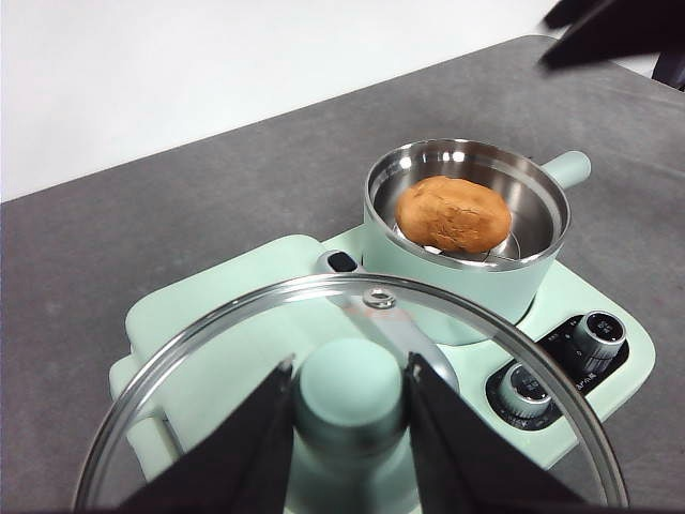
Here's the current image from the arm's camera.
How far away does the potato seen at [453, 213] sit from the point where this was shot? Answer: approx. 0.371 m
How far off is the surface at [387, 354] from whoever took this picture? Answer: approx. 0.125 m
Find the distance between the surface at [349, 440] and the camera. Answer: approx. 0.111 m
